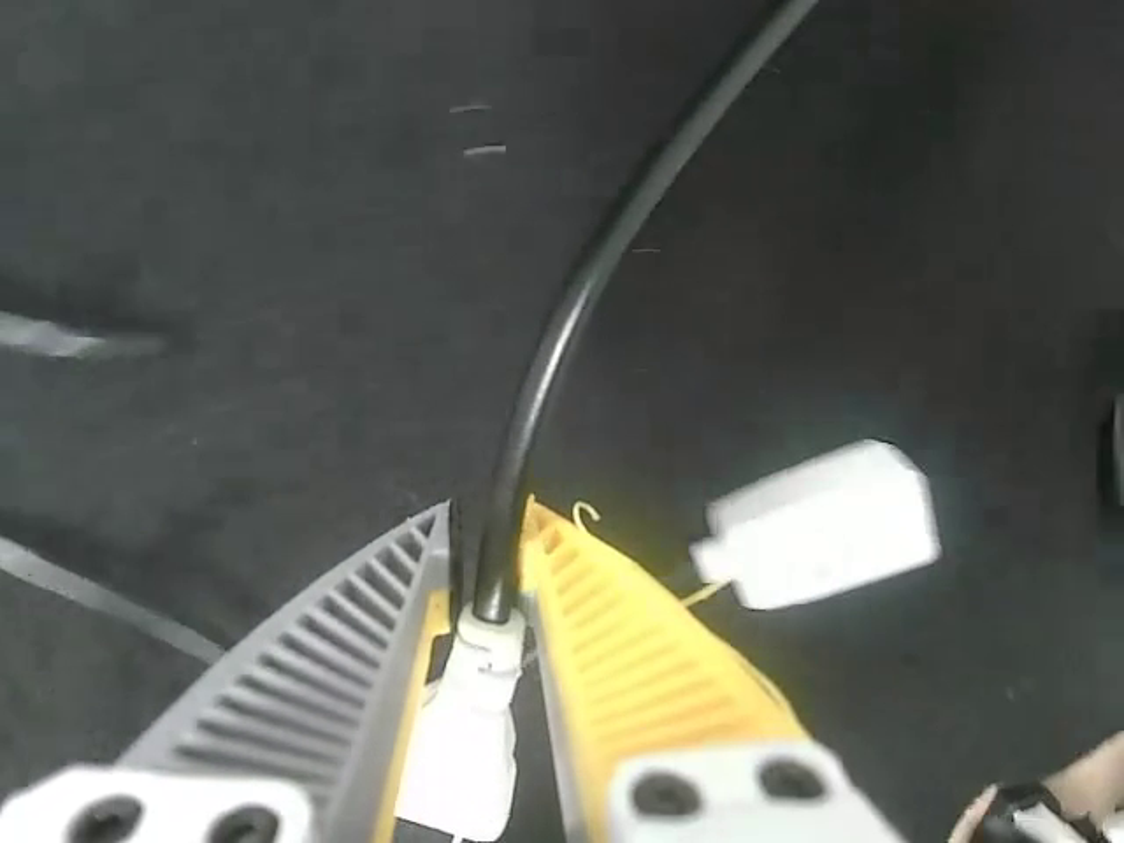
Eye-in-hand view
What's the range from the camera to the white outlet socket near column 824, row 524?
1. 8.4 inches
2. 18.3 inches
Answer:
1
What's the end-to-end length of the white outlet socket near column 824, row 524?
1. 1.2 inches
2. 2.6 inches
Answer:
2
